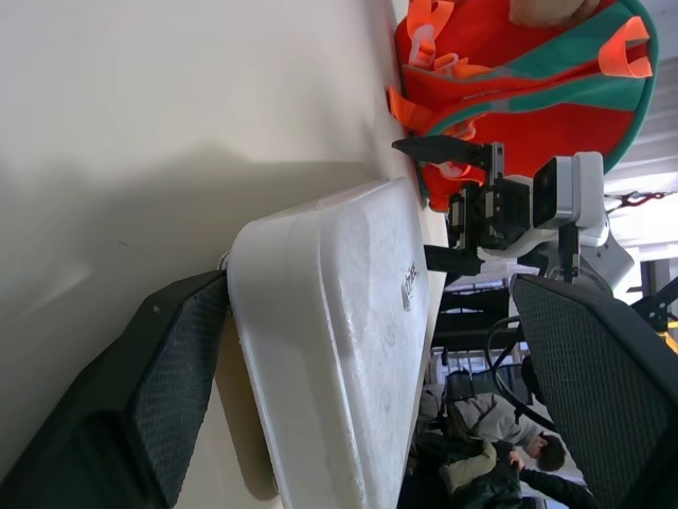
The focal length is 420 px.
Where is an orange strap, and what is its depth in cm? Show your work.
Position in the image: (612, 58)
Opposite edges: (621, 27), (626, 76)
Size in the image = √((626 − 621)² + (76 − 27)²) = 49 px
True size ≈ 3.7 cm
Depth = focal length × true size / size in the image = 420 × 3.7 / 49 = 31.7 cm
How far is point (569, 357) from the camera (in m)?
0.08
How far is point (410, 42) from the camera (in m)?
0.38
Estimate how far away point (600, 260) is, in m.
0.32
